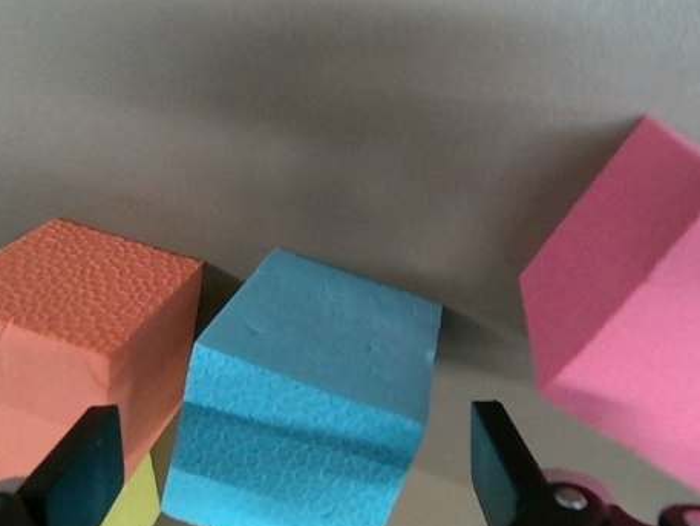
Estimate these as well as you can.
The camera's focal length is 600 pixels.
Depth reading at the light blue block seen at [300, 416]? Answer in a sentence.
That's 139mm.

